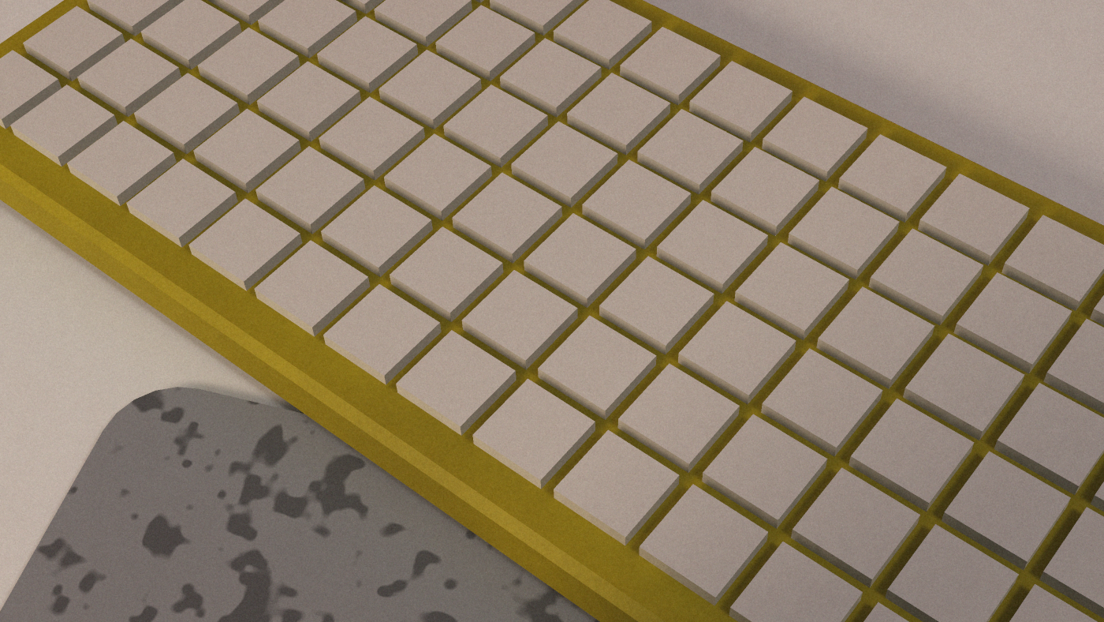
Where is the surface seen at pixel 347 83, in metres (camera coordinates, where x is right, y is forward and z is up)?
(-0.046, 0.344, 0.051)

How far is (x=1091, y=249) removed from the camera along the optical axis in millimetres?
304

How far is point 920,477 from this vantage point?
0.27 meters

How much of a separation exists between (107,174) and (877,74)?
7.01 inches

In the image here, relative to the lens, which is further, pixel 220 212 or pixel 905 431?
pixel 220 212

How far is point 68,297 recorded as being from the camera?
0.33 metres

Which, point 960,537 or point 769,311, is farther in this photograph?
point 769,311

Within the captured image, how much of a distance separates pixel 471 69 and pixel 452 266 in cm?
6.0

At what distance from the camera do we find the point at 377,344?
29.4cm

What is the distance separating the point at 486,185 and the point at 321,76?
0.05 meters

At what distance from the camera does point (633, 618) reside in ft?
0.86

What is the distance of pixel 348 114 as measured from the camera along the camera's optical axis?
33.4 centimetres

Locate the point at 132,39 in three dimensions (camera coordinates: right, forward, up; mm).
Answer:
(-96, 351, 62)

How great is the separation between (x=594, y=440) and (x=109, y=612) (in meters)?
0.09

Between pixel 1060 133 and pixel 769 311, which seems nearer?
pixel 769 311

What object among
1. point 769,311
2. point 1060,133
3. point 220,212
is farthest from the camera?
point 1060,133

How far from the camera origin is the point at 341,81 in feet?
1.12

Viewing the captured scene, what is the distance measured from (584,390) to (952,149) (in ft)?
0.38

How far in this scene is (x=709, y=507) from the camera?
0.884 ft

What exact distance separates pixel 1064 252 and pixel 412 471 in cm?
13.5

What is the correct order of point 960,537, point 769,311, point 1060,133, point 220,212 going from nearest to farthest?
point 960,537, point 769,311, point 220,212, point 1060,133

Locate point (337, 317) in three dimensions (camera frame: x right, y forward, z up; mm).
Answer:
(-42, 302, -1)

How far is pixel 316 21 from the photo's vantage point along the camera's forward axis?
1.158 feet
